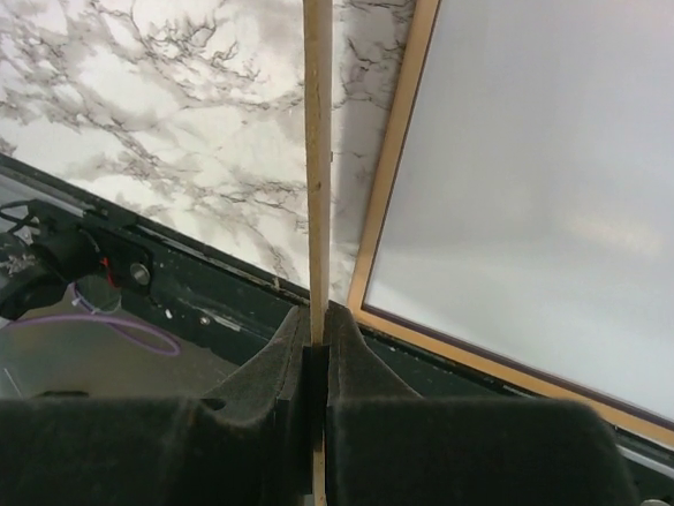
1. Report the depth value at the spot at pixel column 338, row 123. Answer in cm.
Roughly 39.8 cm from the viewpoint.
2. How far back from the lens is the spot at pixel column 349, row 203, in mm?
I'd say 425 mm.
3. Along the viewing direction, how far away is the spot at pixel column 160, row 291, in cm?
The spot at pixel column 160, row 291 sits about 57.3 cm away.
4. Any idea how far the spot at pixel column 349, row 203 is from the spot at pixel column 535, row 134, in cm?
approx 16.8 cm
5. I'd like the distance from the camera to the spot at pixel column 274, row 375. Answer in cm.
The spot at pixel column 274, row 375 sits about 8.7 cm away.
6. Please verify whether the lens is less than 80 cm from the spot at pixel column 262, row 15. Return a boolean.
true
